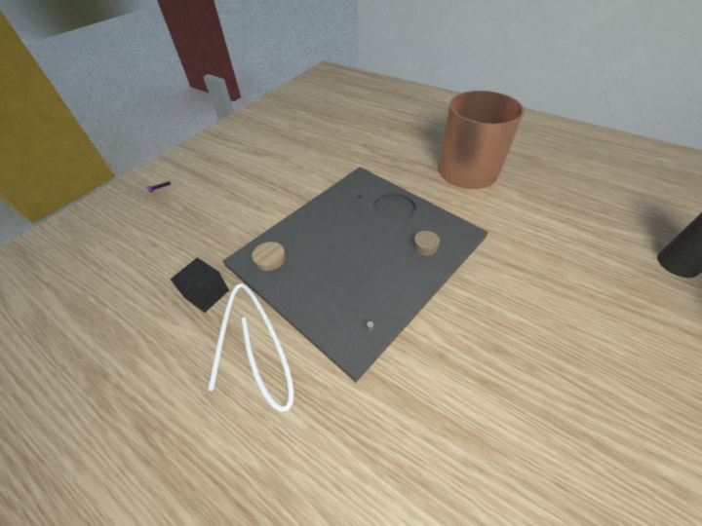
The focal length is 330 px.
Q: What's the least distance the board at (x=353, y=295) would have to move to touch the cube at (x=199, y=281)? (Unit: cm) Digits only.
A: 1.4
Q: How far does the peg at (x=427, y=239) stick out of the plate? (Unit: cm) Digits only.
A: 1.0
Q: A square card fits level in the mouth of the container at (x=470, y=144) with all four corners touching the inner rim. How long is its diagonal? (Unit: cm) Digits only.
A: 6.9
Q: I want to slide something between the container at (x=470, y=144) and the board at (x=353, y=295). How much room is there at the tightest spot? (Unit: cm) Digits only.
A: 5.1
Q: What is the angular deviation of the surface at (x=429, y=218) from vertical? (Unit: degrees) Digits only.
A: 90
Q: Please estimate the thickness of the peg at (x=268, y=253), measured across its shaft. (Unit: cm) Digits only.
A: 2.9
